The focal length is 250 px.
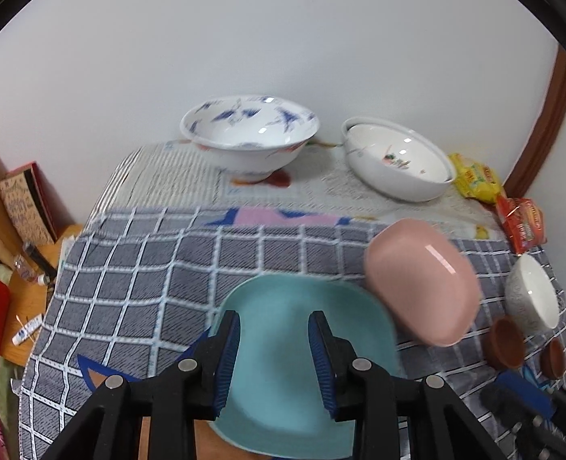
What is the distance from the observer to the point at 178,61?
30.9cm

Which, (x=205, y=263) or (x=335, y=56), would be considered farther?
(x=335, y=56)

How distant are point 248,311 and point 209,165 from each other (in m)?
0.244

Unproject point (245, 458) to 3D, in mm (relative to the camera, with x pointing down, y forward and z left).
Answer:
(163, 122, 26)

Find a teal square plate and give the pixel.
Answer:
(302, 338)

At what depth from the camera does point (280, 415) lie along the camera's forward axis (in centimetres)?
14.7

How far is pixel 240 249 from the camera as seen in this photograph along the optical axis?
242mm

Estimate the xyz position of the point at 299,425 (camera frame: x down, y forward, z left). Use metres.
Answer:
(0.143, 0.143, -0.014)

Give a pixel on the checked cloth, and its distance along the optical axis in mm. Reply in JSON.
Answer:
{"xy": [136, 277], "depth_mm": 209}

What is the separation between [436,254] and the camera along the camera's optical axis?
26.7 centimetres

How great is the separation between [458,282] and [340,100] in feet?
1.125

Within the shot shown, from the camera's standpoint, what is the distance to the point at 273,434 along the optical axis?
13.3 centimetres

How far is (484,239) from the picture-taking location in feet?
1.045

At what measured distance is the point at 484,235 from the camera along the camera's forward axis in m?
0.324

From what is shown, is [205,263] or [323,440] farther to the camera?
[205,263]

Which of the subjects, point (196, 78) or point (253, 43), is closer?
point (253, 43)

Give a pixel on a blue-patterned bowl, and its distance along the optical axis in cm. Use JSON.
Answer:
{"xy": [250, 131], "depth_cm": 37.9}

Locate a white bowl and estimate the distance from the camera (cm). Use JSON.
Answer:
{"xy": [395, 159], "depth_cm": 41.4}

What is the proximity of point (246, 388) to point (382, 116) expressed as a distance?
47.5 centimetres

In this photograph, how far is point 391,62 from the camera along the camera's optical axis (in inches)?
13.22

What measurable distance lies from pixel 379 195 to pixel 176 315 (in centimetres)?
31.2
